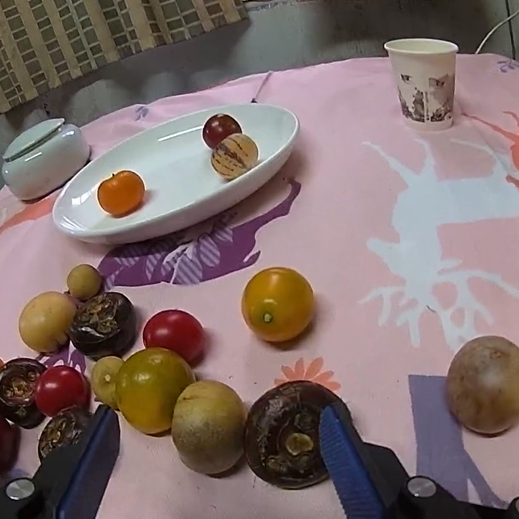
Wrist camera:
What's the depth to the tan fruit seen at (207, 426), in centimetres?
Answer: I'd say 14.5 centimetres.
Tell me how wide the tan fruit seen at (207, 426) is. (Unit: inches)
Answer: That'd be about 1.1 inches.
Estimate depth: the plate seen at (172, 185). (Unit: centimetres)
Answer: 36.8 centimetres, roughly.
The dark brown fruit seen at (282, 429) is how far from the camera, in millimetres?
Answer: Looks like 138 millimetres.
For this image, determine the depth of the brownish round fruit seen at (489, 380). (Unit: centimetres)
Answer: It's roughly 12.4 centimetres from the lens.
